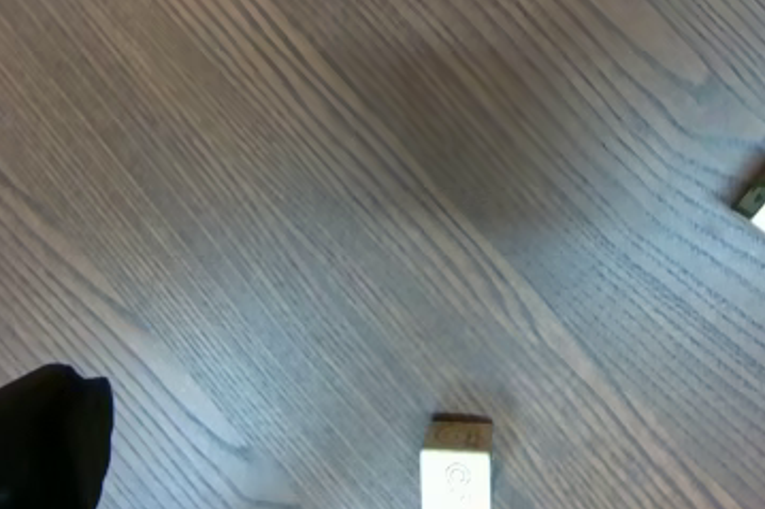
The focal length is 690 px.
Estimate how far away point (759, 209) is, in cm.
27.2
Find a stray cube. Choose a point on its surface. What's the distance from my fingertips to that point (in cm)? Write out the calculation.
Where the fingertips would meet: pixel (420, 408), depth ≈ 9.5 cm
Stray cube: pixel (454, 456), depth ≈ 30.1 cm
Forward = object depth − fingertip depth = 30.1 − 9.5 = 20.6 cm
Right of the fingertips ≈ 1.3 cm
Down from the fingertips ≈ 9.4 cm
Total distance = √(forward² + right² + down²) = √(20.6² + 1.3² + 9.4²) = 22.7 cm
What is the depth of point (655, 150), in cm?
30.3
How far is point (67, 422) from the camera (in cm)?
8.8
